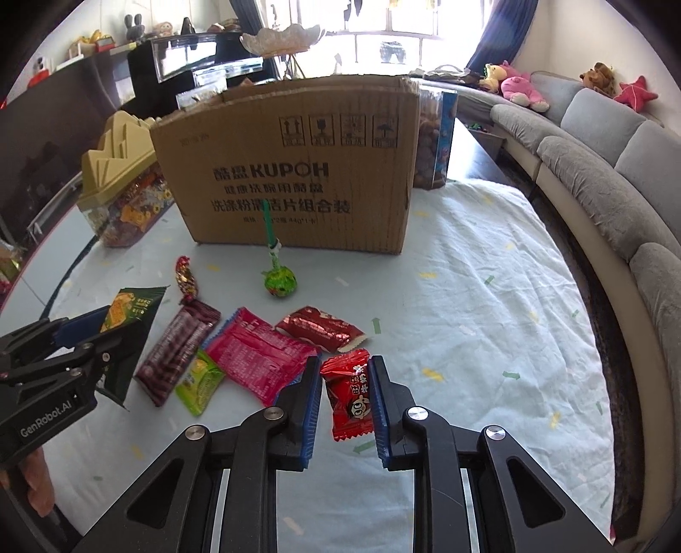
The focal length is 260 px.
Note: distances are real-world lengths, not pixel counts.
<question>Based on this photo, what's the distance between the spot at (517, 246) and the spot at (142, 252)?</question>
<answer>It comes to 46.7 cm.</answer>
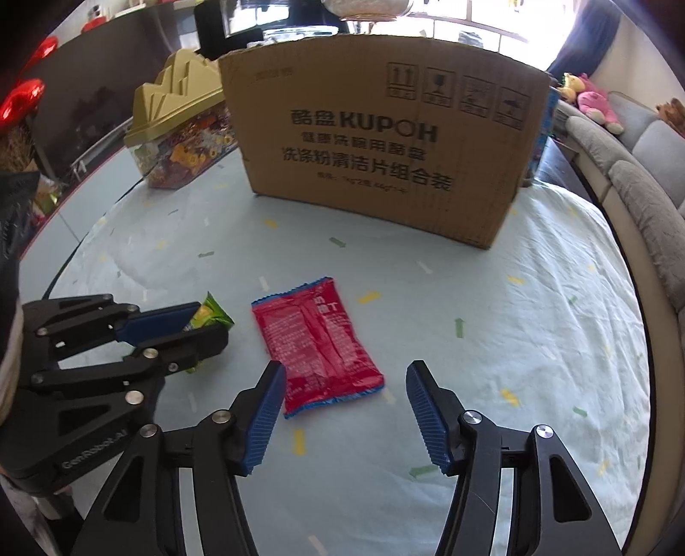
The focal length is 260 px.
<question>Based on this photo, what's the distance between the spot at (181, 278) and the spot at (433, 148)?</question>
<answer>It comes to 21.4 cm.</answer>
